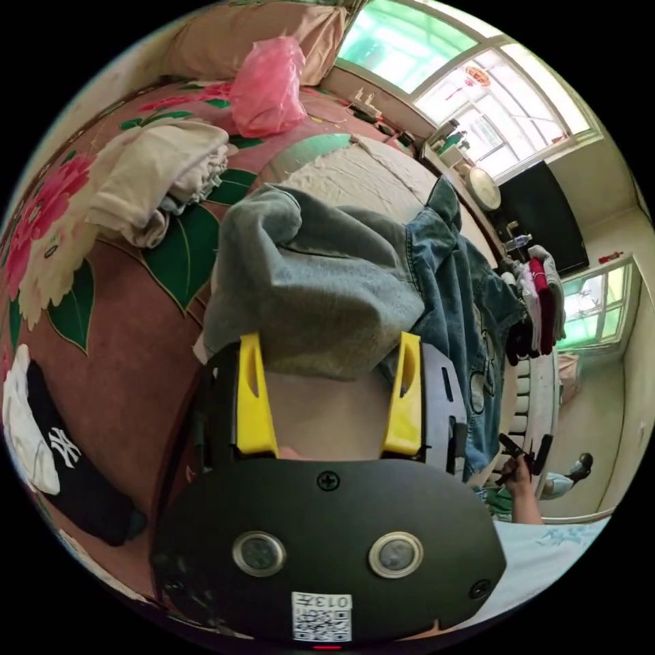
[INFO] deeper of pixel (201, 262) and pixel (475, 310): pixel (475, 310)
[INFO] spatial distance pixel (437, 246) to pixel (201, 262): 16.1 inches
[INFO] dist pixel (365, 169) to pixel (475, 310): 17.6 inches
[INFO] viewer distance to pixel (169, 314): 8.4 inches
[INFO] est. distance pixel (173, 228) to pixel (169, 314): 6.1 inches
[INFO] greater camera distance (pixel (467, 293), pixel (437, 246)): pixel (467, 293)
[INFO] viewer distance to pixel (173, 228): 8.9 inches
